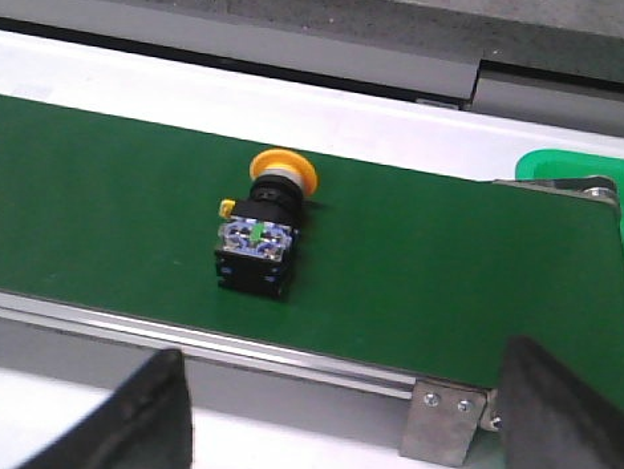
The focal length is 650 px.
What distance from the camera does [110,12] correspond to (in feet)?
1.902

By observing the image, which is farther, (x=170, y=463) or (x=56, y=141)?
(x=56, y=141)

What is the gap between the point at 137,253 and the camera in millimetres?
344

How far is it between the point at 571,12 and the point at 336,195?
27.6 centimetres

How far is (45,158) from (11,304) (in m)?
0.103

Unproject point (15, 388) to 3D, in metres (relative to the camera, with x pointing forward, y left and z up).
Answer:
(0.361, 0.158, -0.082)

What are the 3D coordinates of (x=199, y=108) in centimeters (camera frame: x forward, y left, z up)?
(55.0, 9.4, 10.6)

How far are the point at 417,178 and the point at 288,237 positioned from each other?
4.47 inches

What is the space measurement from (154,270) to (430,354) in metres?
0.144

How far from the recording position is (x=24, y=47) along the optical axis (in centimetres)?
59.9

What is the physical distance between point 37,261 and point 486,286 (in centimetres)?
22.8

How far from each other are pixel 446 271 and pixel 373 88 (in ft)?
0.921

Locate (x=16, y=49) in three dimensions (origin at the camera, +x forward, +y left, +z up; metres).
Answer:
(0.594, 0.263, 0.165)

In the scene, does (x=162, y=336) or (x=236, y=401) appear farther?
(x=236, y=401)

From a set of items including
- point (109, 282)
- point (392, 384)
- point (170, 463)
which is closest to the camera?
point (170, 463)

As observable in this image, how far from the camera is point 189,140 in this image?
1.346ft

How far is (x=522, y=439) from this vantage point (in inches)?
4.01

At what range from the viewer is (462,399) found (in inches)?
11.75

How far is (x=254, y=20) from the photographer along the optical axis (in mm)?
551

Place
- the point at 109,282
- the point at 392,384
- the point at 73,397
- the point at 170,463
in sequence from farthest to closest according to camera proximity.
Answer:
the point at 73,397
the point at 109,282
the point at 392,384
the point at 170,463

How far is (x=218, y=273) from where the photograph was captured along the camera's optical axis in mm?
325

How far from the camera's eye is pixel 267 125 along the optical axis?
53.9 cm
